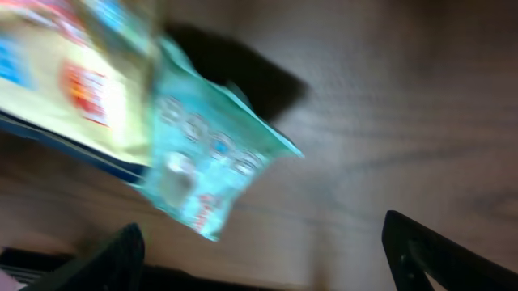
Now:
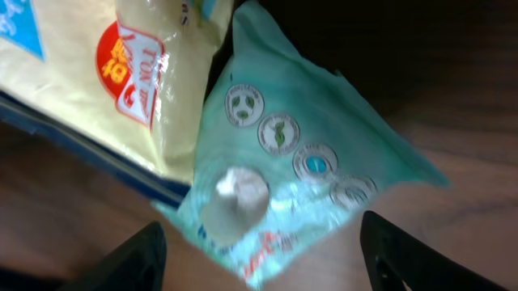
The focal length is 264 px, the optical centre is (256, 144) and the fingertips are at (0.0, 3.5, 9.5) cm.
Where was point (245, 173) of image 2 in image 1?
[180, 156]
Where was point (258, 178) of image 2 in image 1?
[188, 158]
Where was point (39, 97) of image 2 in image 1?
[29, 114]
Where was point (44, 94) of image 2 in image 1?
[33, 111]
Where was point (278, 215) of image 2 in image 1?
[205, 182]
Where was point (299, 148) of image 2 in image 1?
[208, 136]
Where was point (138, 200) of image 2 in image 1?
[117, 182]
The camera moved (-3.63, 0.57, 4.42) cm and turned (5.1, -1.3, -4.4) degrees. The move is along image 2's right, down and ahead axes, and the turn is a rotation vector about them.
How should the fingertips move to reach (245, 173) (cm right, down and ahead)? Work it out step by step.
Match in image 1: (180, 156)
Lens distortion: small
Without the rotation = (180, 156) rotated by (-5.1, 1.3, 4.4) degrees = (184, 174)
Shift in x = 184 - 245 = -61 px
Pixels from centre = 184 - 256 = -72 px
Depth = (focal length * move right - pixels from centre * move ahead) / shift = (264 * (-3.63) - (-72) * 4.42) / (-61) = (-958.32 - (-318.24)) / (-61) = -640.08 / (-61) = 10.5 cm
Right of the camera = (x - centre x) * depth / focal length = (245 - 256) * 10.5 / 264 = -0.4 cm
Down from the camera = (y - centre y) * depth / focal length = (173 - 144) * 10.5 / 264 = 1.2 cm
From the fingertips = (right, down, depth) - fingertips = (-0.4, 1.2, 10.5) - (0.0, 3.5, 9.5) = (-0.4, -2.3, 1.0) cm
Between the fingers? no
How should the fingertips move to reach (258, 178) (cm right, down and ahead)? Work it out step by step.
Match in image 1: (188, 158)
Lens distortion: small
Without the rotation = (188, 158) rotated by (-5.1, 1.3, 4.4) degrees = (192, 177)
Shift in x = 192 - 258 = -66 px
Pixels from centre = 192 - 256 = -64 px
Depth = (focal length * move right - pixels from centre * move ahead) / shift = (264 * (-3.63) - (-64) * 4.42) / (-66) = (-958.32 - (-282.88)) / (-66) = -675.44 / (-66) = 10.2 cm
Right of the camera = (x - centre x) * depth / focal length = (258 - 256) * 10.2 / 264 = 0.1 cm
Down from the camera = (y - centre y) * depth / focal length = (178 - 144) * 10.2 / 264 = 1.3 cm
From the fingertips = (right, down, depth) - fingertips = (0.1, 1.3, 10.2) - (0.0, 3.5, 9.5) = (0.1, -2.2, 0.7) cm
Between the fingers? no
